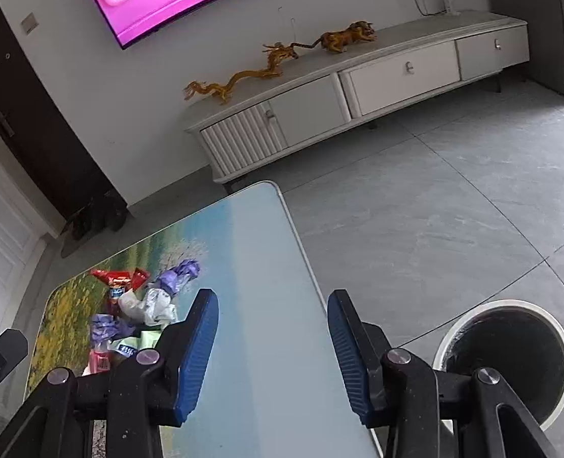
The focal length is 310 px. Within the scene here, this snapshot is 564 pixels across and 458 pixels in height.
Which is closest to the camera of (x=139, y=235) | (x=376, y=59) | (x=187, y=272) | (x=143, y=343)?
(x=143, y=343)

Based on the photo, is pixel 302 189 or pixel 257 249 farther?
pixel 302 189

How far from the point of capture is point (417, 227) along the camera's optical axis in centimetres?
92.6

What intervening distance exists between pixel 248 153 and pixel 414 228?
0.71 m

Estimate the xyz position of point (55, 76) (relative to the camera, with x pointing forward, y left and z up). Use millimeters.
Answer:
(1078, 1095, 731)

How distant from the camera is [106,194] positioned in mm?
2126

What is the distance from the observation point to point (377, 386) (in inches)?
2.82

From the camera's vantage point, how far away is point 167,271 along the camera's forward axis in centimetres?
41.3

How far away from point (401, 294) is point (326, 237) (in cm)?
34.3

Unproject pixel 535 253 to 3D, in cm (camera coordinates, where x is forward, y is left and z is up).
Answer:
(68.2, -73.9, -7.7)

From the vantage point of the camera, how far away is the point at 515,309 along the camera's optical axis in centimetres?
40.2

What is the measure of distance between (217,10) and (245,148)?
638 mm

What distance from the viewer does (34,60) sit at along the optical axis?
0.99 m

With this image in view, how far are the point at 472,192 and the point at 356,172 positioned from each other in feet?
1.55

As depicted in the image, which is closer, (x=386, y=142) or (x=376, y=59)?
(x=376, y=59)

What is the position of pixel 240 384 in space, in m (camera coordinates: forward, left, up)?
(0.298, 0.043, -0.165)

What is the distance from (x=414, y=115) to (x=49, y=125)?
2.35 meters

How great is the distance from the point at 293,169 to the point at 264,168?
0.17 m

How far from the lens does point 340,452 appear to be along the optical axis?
21.6cm

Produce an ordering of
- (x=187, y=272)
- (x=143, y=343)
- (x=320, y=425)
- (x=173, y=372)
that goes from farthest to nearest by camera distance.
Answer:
(x=187, y=272) > (x=143, y=343) > (x=320, y=425) > (x=173, y=372)

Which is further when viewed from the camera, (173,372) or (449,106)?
(449,106)

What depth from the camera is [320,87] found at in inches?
44.38

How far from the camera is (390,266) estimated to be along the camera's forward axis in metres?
0.87
